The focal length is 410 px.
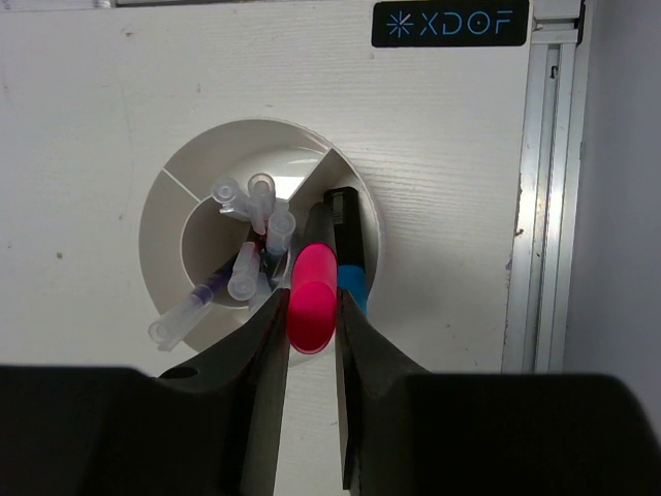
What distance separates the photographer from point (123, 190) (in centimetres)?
35.2

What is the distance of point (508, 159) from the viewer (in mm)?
293

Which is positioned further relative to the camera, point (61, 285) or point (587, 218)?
point (61, 285)

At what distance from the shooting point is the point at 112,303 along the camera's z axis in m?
0.36

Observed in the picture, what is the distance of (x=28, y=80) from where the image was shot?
364mm

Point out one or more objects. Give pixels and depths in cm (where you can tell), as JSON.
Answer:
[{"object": "dish", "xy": [164, 212], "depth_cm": 26.0}, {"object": "white tabletop", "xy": [434, 125], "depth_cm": 30.1}, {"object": "black label", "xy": [450, 22], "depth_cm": 29.5}, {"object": "blue-cap marker", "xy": [351, 282]}, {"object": "pink-cap marker", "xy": [313, 271], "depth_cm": 13.7}]

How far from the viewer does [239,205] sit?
0.16 metres

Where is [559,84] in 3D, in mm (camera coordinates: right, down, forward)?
(173, -128, 303)

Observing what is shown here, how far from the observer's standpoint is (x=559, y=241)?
12.18 inches

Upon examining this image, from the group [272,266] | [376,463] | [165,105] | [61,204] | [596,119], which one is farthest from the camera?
[61,204]

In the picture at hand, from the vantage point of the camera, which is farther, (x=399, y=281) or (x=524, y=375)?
(x=399, y=281)

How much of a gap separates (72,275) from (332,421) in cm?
26.7

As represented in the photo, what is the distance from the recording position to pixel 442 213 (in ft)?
1.00

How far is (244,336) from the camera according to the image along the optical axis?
0.10 m

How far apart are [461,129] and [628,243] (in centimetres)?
13.3

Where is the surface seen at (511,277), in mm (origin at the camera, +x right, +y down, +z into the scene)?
(136, 18, 303)

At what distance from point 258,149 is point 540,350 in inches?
10.21

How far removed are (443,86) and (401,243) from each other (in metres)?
0.12
